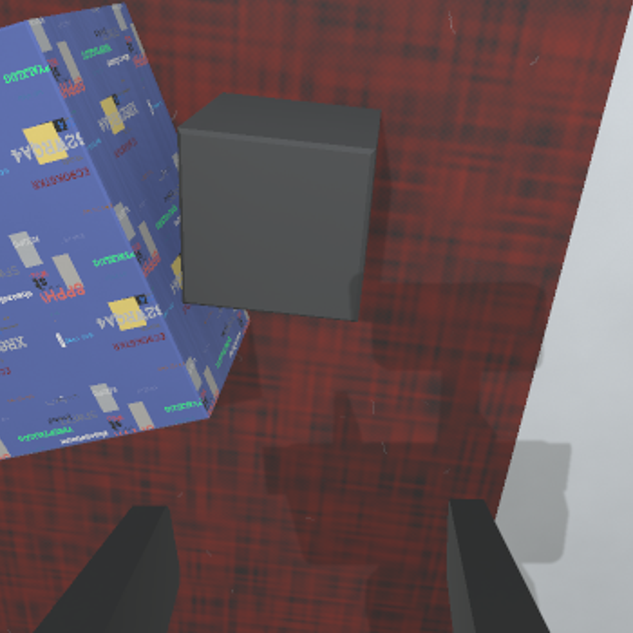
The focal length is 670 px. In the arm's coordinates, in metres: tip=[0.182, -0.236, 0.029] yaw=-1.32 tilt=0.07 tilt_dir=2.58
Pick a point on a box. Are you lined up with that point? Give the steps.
Box: pixel (49, 248)
Going straight down, the gripper lands at: (358, 238)
Gap right in the picture ≈ -0.091 m
Gap up in the picture ≈ 0.002 m
Picture right, in the arm's axes = (cos(yaw), sin(yaw)) = (cos(-1.32), sin(-1.32)) = (0.248, -0.969)
Picture up, in the arm's axes = (-sin(yaw), cos(yaw)) = (0.969, 0.248)
Move = gap right × picture right + gap up × picture up = -0.091 × (0.248, -0.969) + 0.002 × (0.969, 0.248) = (-0.021, 0.089) m
New position = tip + move = (0.182, -0.236) + (-0.021, 0.089) = (0.161, -0.147) m
Distance to move = √((-0.021)² + 0.089²) = 0.091 m
Lined up (within 0.02 m)? 0.091 ≥ 0.02, so no
